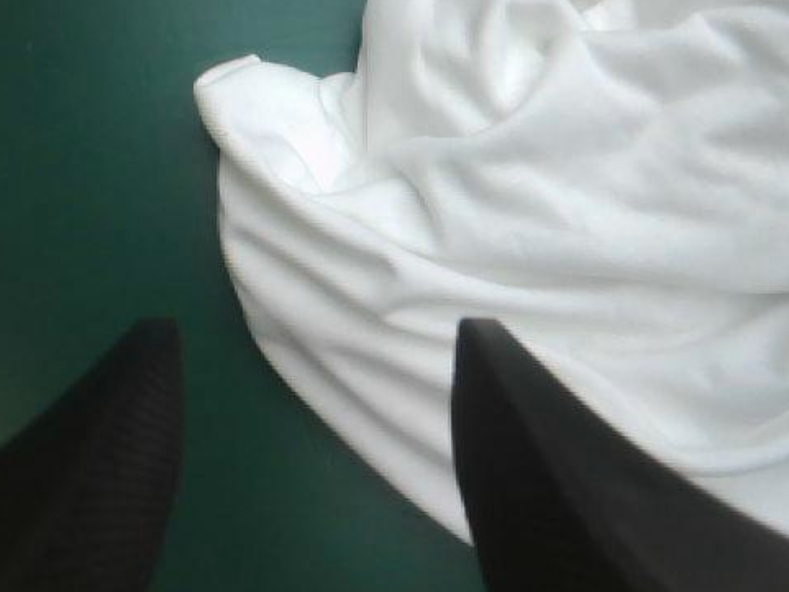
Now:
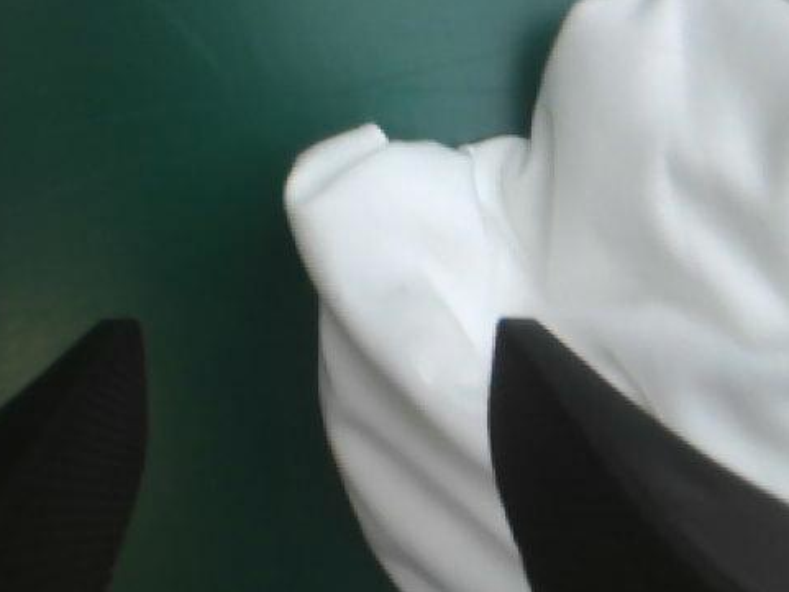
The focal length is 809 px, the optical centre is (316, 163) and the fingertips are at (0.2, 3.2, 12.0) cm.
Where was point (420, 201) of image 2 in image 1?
[281, 95]
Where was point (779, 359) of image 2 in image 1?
[479, 138]
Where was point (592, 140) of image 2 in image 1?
[386, 53]
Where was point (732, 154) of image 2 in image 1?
[454, 39]
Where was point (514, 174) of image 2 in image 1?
[345, 91]
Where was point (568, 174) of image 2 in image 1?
[375, 81]
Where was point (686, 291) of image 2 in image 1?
[432, 121]
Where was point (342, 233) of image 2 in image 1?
[229, 104]
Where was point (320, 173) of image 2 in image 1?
[216, 74]
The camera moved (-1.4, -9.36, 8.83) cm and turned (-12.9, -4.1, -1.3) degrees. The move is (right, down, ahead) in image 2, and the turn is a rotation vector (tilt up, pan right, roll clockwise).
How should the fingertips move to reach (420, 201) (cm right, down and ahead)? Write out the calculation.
Same point in image 1: (281, 95)
Lens distortion: small
With the camera's turn undone = (281, 95) rotated by (12.9, 4.1, 1.3) degrees = (343, -95)
Disparity in y = -95 - 201 = -296 px
Pixels from centre = -95 - 163 = -258 px
Depth = (focal length * move down - pixels from centre * move ahead) / disparity = (809 * (-9.36) - (-258) * 8.83) / (-296) = (-7572.24 - (-2278.14)) / (-296) = -5294.1 / (-296) = 17.9 cm
Right of the camera = (x - centre x) * depth / focal length = (420 - 316) * 17.9 / 809 = 2.3 cm
Down from the camera = (y - centre y) * depth / focal length = (201 - 163) * 17.9 / 809 = 0.8 cm
Offset = (right, down, depth) - fingertips = (2.3, 0.8, 17.9) - (0.2, 3.2, 12.0) = (2.1, -2.4, 5.9) cm
Between the fingers? no
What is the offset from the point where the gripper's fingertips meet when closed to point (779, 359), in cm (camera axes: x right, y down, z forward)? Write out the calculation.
Same point in image 1: (479, 138)
Lens distortion: small
With the camera's turn undone = (479, 138) rotated by (12.9, 4.1, 1.3) degrees = (550, -46)
Disparity in y = -46 - 359 = -405 px
Pixels from centre = -46 - 163 = -209 px
Depth = (focal length * move down - pixels from centre * move ahead) / disparity = (809 * (-9.36) - (-209) * 8.83) / (-405) = (-7572.24 - (-1845.47)) / (-405) = -5726.77 / (-405) = 14.1 cm
Right of the camera = (x - centre x) * depth / focal length = (779 - 316) * 14.1 / 809 = 8.1 cm
Down from the camera = (y - centre y) * depth / focal length = (359 - 163) * 14.1 / 809 = 3.4 cm
Offset = (right, down, depth) - fingertips = (8.1, 3.4, 14.1) - (0.2, 3.2, 12.0) = (7.9, 0.2, 2.1) cm
Between the fingers? no
